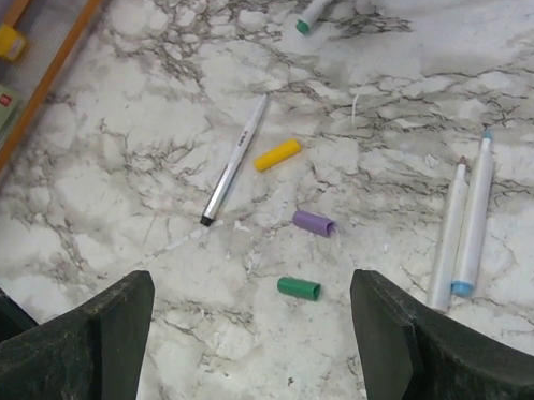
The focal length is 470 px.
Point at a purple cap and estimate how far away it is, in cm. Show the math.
Pixel: (315, 224)
Endpoints: (294, 216), (335, 230)
Size in pixels = sqrt((335 - 294)**2 + (230 - 216)**2) = 43 px
True size ~ 3.3 cm
Depth = focal length * true size / size in pixels = 470 * 3.3 / 43 = 36.1 cm
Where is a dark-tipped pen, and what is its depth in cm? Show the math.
Pixel: (234, 160)
Endpoints: (205, 224), (267, 94)
Size in pixels = sqrt((267 - 205)**2 + (224 - 94)**2) = 144 px
True size ~ 12.8 cm
Depth = focal length * true size / size in pixels = 470 * 12.8 / 144 = 41.8 cm
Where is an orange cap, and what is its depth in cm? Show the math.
Pixel: (278, 156)
Endpoints: (254, 167), (299, 143)
Size in pixels = sqrt((299 - 254)**2 + (167 - 143)**2) = 51 px
True size ~ 4.2 cm
Depth = focal length * true size / size in pixels = 470 * 4.2 / 51 = 38.7 cm
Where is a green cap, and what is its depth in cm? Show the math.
Pixel: (299, 287)
Endpoints: (277, 283), (319, 292)
Size in pixels = sqrt((319 - 277)**2 + (292 - 283)**2) = 43 px
True size ~ 3.2 cm
Depth = focal length * true size / size in pixels = 470 * 3.2 / 43 = 35.0 cm
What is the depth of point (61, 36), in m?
0.60
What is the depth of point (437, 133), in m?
0.33
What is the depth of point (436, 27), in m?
0.36
